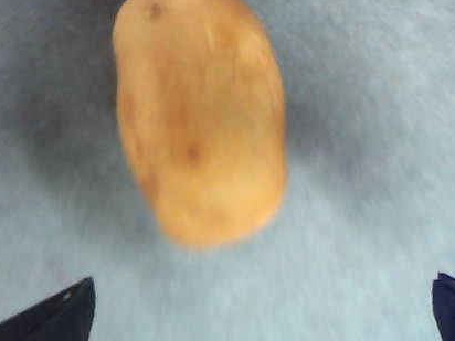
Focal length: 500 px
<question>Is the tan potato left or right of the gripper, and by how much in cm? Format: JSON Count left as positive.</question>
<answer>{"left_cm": 2.1}</answer>
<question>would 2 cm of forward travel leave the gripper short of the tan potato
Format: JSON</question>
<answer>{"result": true}</answer>
